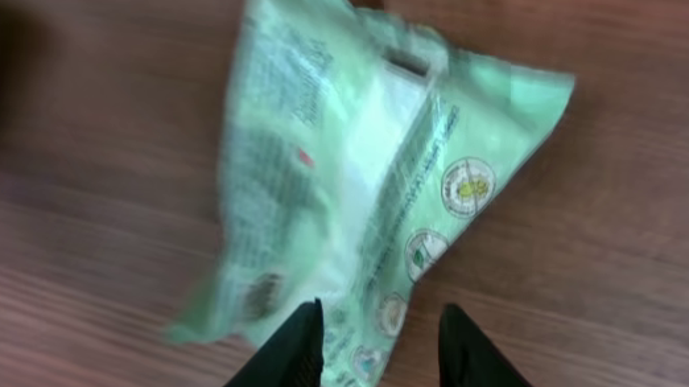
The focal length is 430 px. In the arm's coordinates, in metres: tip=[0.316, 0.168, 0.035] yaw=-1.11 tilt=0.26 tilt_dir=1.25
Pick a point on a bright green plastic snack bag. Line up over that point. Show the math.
Bright green plastic snack bag: pixel (388, 124)
Where the gripper would land: (394, 275)
Error right in the picture ≈ -0.001 m
Error up in the picture ≈ 0.041 m
Picture right, in the arm's axes = (cos(yaw), sin(yaw)) = (cos(-1.11), sin(-1.11)) = (0.445, -0.896)
Picture up, in the arm's axes = (-sin(yaw), cos(yaw)) = (0.896, 0.445)
Move = error right · picture right + error up · picture up = -0.001 · (0.445, -0.896) + 0.041 · (0.896, 0.445) = (0.036, 0.019) m
Target = tip + move = (0.316, 0.168) + (0.036, 0.019) = (0.352, 0.187) m
Length of the move = √(0.036² + 0.019²) = 0.041 m
Already lined up (within 0.02 m)? 0.041 ≥ 0.02, so no
